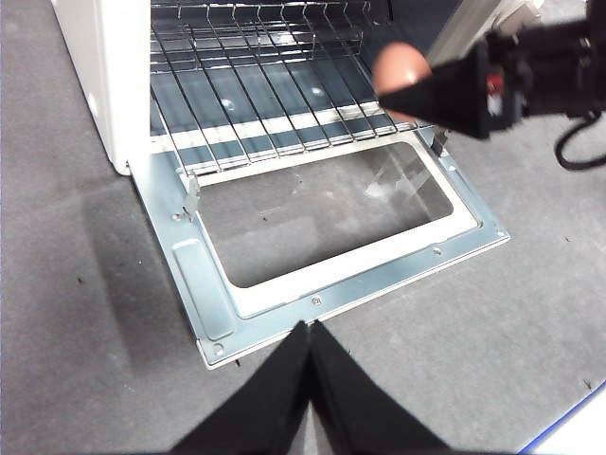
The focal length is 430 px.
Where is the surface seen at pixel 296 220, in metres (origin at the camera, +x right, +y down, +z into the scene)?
(-0.012, -0.007, 0.385)

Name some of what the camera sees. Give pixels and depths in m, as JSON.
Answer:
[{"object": "egg", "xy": [401, 67], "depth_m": 0.322}, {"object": "dark table", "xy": [85, 314], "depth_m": 0.293}, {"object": "open door", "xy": [332, 284], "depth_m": 0.320}]

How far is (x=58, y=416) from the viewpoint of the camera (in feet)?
0.85

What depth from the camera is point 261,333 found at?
11.42 inches

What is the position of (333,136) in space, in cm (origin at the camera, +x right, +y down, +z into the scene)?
(2.3, -8.8, 41.6)

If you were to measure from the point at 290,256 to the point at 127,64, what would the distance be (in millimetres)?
189

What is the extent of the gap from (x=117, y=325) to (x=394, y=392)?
0.21m

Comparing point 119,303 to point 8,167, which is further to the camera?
point 8,167

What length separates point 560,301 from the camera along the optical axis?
434 mm

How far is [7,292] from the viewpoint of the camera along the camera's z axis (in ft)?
0.93

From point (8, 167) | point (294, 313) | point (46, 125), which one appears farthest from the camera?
point (46, 125)

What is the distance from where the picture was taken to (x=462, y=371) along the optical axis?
0.36 m

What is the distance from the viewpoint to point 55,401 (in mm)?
263

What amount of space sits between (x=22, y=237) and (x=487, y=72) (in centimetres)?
33.6

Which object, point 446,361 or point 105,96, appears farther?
point 446,361

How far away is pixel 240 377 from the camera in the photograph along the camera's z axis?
303 millimetres

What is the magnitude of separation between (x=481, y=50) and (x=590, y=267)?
320mm

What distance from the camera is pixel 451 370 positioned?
1.175ft
